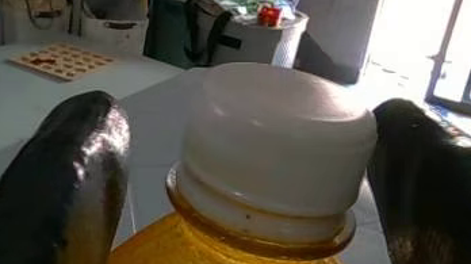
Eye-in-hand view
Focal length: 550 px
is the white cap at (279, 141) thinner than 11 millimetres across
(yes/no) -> No
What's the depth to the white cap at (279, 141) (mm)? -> Around 76 millimetres
